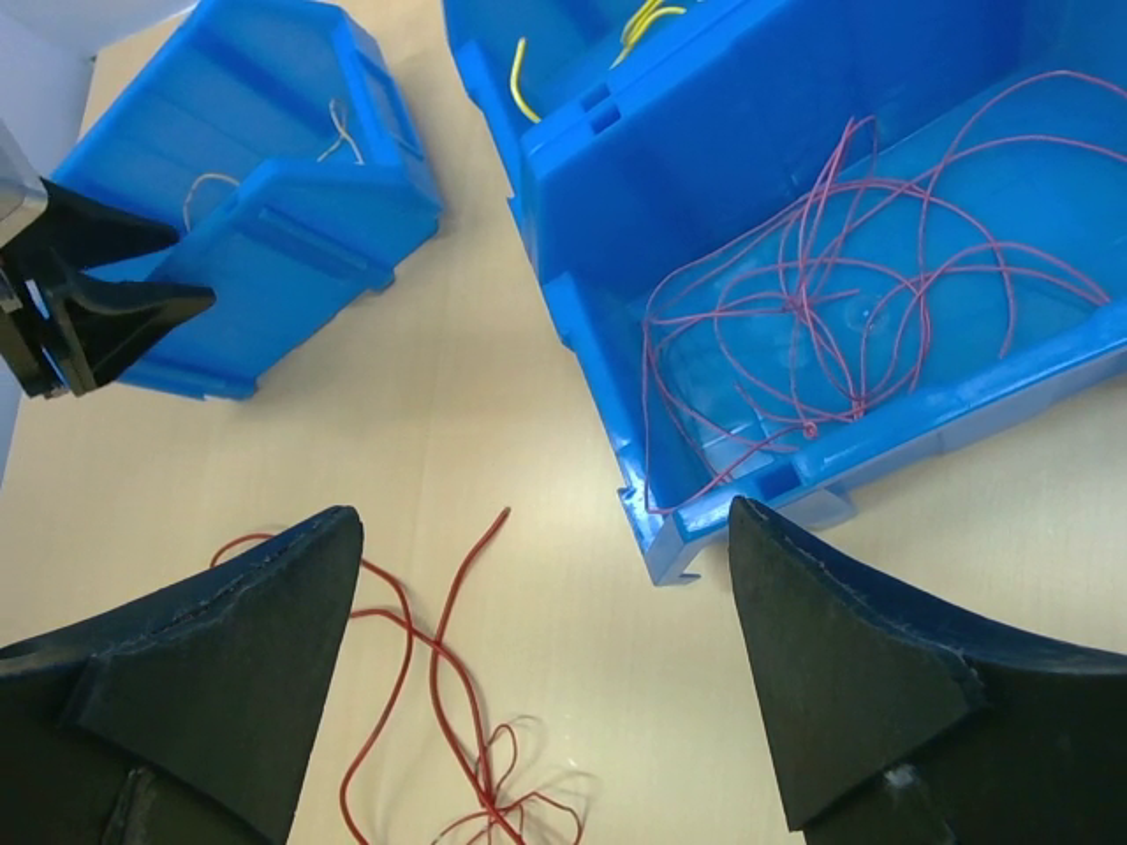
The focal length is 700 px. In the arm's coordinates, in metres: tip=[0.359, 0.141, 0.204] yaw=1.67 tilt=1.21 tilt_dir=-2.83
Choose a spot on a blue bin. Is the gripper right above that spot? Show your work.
Blue bin: pixel (249, 95)
Going straight down, the gripper lands at: (673, 547)
Gap right in the picture ~ -0.273 m
Gap up in the picture ~ 0.300 m
Picture right, in the arm's axes = (cos(yaw), sin(yaw)) = (cos(1.67), sin(1.67)) = (-0.099, 0.995)
Picture up, in the arm's axes = (-sin(yaw), cos(yaw)) = (-0.995, -0.099)
Move = gap right * picture right + gap up * picture up = -0.273 * (-0.099, 0.995) + 0.300 * (-0.995, -0.099) = (-0.271, -0.301) m
New position = tip + move = (0.359, 0.141) + (-0.271, -0.301) = (0.088, -0.160) m
Distance to move = sqrt((-0.271)**2 + (-0.301)**2) = 0.405 m
Lined up (within 0.02 m)? 0.405 >= 0.02, so no
